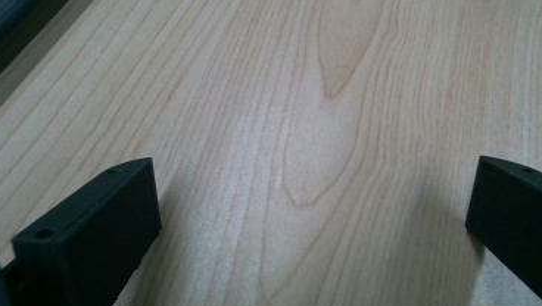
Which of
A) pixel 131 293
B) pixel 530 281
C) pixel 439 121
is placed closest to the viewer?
pixel 530 281

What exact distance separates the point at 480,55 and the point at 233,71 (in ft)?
0.34

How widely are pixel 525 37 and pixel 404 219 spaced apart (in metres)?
0.10

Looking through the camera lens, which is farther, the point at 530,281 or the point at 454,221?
the point at 454,221

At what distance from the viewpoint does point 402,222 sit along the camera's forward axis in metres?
0.10

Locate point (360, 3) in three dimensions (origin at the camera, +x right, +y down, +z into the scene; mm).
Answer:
(41, -69, 145)

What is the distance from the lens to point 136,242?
0.07 metres

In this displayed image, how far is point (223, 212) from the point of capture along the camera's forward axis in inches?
4.09

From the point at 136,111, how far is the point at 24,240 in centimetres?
7.6

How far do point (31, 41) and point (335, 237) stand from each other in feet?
0.48

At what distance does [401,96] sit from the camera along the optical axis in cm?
12.2

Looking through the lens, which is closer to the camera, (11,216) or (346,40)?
(11,216)

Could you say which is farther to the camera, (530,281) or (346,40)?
(346,40)

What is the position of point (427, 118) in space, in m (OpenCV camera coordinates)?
(0.059, -0.013, 0.117)

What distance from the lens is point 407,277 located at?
0.308 ft

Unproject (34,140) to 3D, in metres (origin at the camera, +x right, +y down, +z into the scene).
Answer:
(-0.085, -0.005, 0.116)

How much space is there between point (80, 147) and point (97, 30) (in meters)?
0.06

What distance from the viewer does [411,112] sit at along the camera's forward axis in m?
0.12

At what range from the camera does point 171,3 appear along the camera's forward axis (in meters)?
0.15

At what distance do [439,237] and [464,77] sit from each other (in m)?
0.07

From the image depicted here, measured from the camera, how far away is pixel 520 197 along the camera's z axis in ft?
0.23

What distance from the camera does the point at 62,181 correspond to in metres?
0.11

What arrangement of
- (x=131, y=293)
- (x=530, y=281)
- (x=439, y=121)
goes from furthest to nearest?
1. (x=439, y=121)
2. (x=131, y=293)
3. (x=530, y=281)
